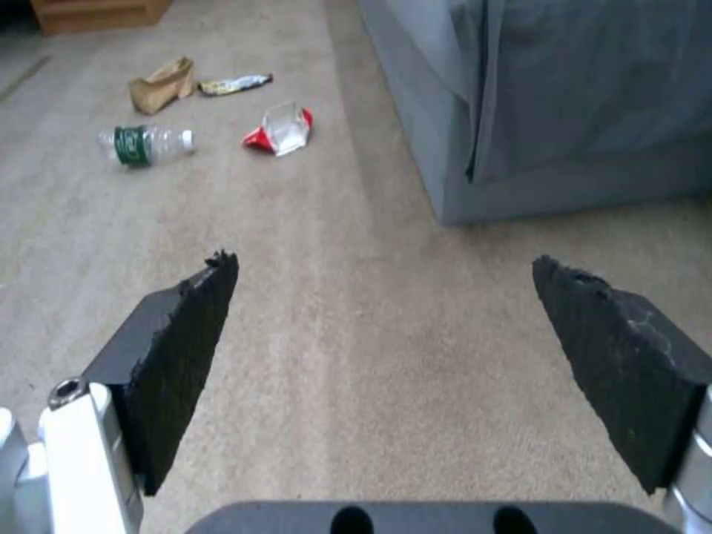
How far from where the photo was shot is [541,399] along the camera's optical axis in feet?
1.375

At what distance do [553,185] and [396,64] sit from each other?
15.84 inches

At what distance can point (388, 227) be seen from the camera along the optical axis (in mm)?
619

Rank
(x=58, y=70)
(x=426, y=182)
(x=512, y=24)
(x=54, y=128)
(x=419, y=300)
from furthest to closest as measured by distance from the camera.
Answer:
(x=58, y=70), (x=54, y=128), (x=426, y=182), (x=419, y=300), (x=512, y=24)

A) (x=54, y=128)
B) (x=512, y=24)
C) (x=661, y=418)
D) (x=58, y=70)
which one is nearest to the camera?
(x=661, y=418)

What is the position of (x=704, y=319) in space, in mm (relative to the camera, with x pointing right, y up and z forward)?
(456, -50, 471)

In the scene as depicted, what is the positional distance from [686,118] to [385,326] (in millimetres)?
449

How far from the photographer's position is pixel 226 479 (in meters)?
0.383

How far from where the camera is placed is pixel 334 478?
37.9 centimetres

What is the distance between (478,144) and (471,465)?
27.7cm

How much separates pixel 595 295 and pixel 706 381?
0.027 meters

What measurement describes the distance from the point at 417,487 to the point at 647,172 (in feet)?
1.753

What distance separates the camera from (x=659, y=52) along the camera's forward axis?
42.4 cm

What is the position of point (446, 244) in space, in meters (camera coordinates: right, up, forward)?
(0.147, 0.029, 0.585)

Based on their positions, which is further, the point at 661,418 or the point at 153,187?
the point at 153,187

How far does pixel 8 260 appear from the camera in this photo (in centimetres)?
61.0

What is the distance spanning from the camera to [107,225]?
0.659 m

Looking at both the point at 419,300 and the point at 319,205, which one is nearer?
the point at 419,300

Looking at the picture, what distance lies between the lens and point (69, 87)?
106.6 cm

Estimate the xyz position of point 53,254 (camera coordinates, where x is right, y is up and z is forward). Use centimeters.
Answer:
(-52.2, 1.8, 61.7)

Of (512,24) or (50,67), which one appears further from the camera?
(50,67)

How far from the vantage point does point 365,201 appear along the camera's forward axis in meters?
0.665

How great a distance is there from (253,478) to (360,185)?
444 mm
